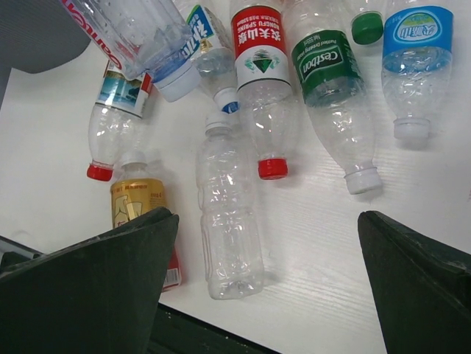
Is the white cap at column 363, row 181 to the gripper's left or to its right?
Right
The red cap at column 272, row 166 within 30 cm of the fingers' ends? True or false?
True
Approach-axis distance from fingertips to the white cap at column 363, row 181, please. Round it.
About 4 in
